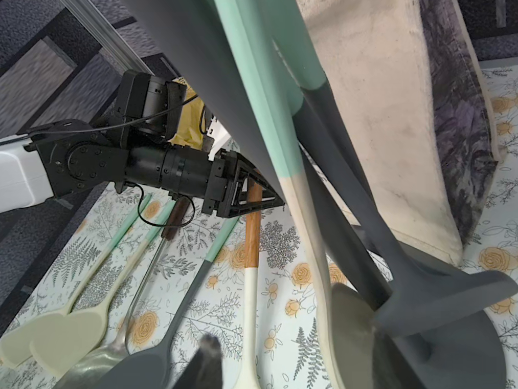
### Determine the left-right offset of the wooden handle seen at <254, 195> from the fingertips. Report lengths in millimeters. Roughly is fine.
Left by 52 millimetres.

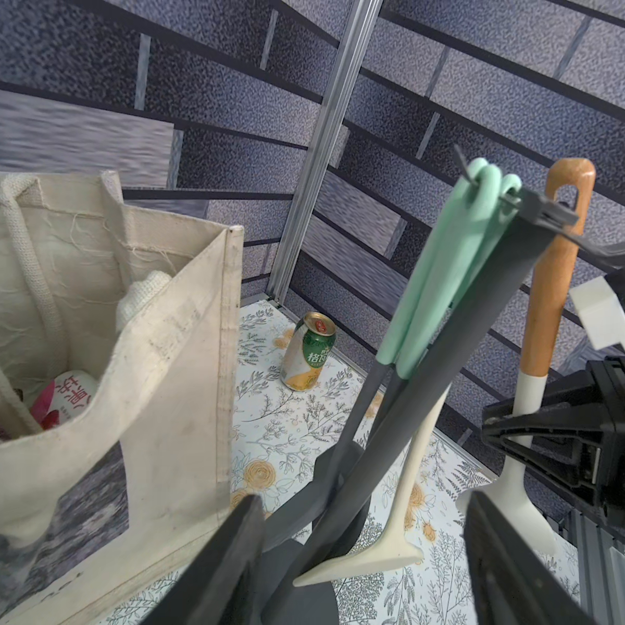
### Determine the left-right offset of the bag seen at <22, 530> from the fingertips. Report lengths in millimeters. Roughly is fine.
Left by 121 millimetres.

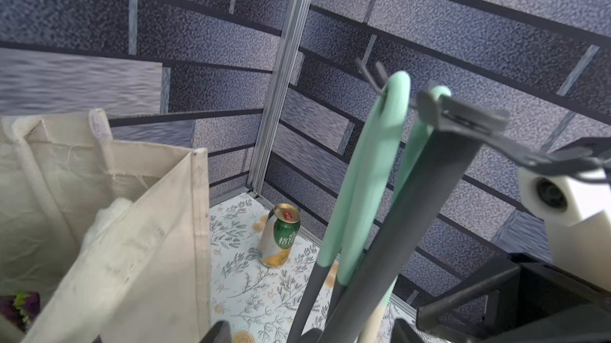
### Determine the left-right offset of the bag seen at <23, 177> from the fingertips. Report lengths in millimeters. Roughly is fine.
Left by 292 millimetres.

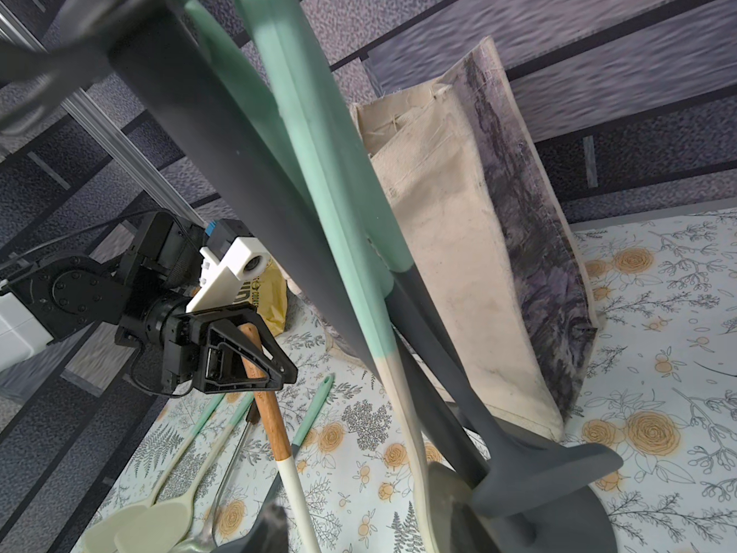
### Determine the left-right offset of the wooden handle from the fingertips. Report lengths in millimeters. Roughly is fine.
Left by 95 millimetres.

